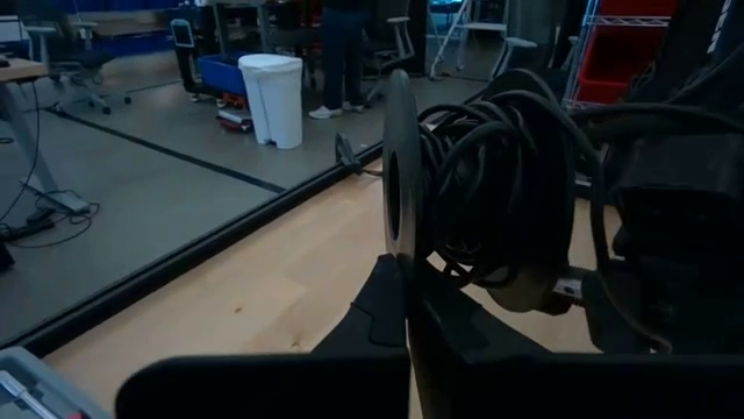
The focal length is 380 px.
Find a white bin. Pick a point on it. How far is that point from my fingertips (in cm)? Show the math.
Where the fingertips would meet: pixel (409, 278), depth: about 11.0 cm
White bin: pixel (272, 71), depth: about 254.7 cm
Forward = object depth - fingertip depth = 254.7 - 11.0 = 243.7 cm
Right of the fingertips: about -70.2 cm
Down from the fingertips: about -97.7 cm
Straight-line distance = sqrt(forward^2 + right^2 + down^2) = sqrt(243.7^2 + (-70.2)^2 + (-97.7)^2) = 271.8 cm
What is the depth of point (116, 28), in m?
4.480
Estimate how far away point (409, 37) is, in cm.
380.8
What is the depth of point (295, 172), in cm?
248.6
